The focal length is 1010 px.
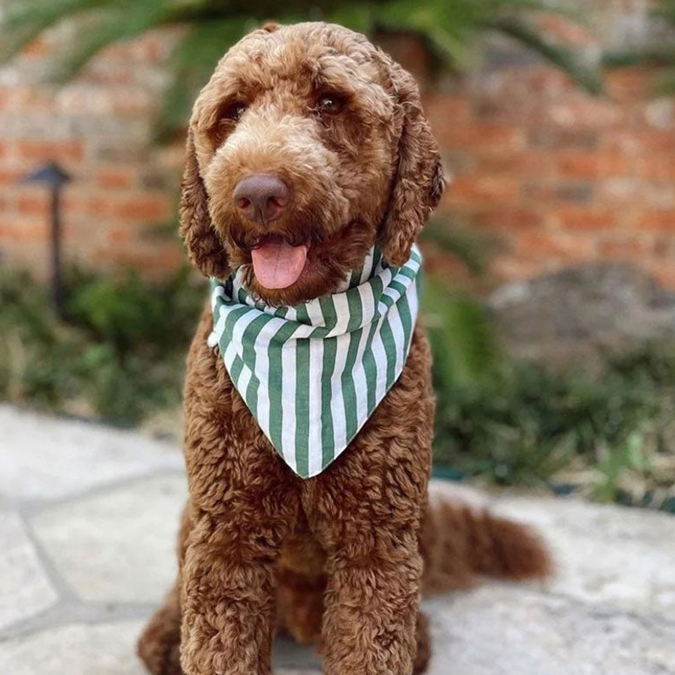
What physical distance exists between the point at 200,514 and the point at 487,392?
209 cm

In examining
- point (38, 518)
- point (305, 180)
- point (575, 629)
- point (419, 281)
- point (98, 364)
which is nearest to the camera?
point (305, 180)

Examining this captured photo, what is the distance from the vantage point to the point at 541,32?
15.2 feet

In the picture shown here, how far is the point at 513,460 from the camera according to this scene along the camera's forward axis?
3.34 meters

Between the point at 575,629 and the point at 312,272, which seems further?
the point at 575,629

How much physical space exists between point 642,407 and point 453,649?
1621 mm

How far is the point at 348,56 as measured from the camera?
4.95ft

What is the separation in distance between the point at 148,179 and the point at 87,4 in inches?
48.0

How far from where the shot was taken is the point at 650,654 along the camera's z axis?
229 centimetres

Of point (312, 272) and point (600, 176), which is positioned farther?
point (600, 176)

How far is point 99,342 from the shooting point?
441 cm

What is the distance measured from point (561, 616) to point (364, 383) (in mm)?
1111

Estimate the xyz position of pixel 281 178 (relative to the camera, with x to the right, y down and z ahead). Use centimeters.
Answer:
(-8, -22, 136)

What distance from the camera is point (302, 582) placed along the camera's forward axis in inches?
81.6

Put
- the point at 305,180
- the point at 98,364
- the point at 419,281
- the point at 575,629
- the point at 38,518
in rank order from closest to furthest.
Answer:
the point at 305,180 < the point at 419,281 < the point at 575,629 < the point at 38,518 < the point at 98,364

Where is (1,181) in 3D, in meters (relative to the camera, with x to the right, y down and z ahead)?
(-1.73, -0.80, 5.11)

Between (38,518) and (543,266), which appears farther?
(543,266)

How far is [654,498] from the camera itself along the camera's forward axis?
3.18m

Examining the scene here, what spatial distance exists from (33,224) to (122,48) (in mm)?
1011

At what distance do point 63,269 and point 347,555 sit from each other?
3591mm

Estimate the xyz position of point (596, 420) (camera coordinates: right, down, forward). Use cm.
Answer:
(90, 29, 354)

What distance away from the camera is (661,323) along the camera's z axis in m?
4.34

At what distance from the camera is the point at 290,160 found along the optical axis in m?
1.36
